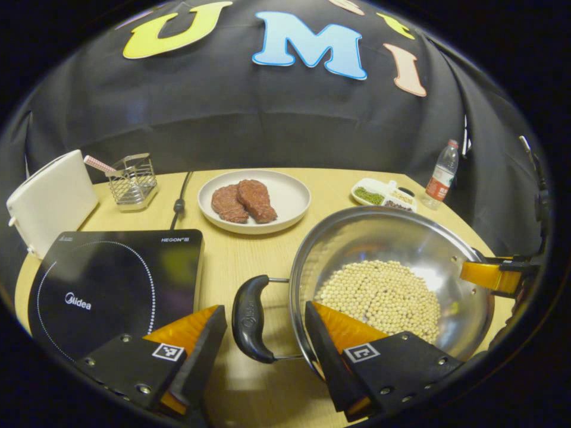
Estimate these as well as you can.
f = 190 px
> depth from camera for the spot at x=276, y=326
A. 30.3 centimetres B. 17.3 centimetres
B
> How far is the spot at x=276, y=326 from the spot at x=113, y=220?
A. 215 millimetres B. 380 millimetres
B
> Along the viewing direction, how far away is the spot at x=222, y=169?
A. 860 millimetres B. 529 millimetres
B
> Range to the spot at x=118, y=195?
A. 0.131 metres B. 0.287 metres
B
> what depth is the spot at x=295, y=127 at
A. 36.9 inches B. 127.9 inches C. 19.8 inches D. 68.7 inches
C
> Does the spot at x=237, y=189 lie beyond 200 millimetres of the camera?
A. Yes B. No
A
